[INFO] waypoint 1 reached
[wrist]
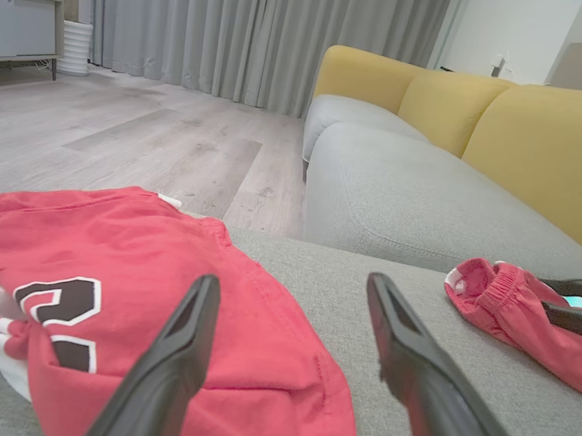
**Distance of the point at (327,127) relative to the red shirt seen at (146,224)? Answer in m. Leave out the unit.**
1.32

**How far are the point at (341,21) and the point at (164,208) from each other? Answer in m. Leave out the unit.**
3.44

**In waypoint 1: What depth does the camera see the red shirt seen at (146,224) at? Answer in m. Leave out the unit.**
0.27

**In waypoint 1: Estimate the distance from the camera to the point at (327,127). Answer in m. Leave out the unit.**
1.51

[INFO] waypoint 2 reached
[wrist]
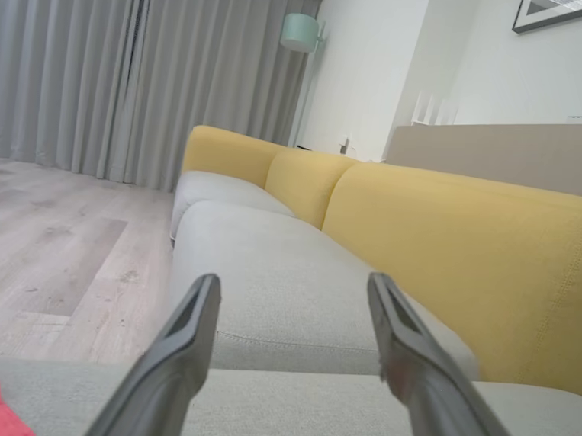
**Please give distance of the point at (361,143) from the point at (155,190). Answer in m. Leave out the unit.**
1.94

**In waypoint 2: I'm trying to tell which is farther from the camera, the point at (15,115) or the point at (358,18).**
point at (15,115)

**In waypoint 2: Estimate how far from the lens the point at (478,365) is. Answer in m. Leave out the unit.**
0.70

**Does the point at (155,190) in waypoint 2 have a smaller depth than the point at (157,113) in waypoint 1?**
No

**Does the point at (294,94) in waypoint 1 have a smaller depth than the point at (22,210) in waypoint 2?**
No

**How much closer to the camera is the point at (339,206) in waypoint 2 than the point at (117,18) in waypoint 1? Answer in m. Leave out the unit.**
1.74

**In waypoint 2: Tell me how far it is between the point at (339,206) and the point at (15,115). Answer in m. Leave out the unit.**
2.93

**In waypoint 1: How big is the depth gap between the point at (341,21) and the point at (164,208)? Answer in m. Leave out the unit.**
2.98

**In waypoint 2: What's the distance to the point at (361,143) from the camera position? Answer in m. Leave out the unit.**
2.18

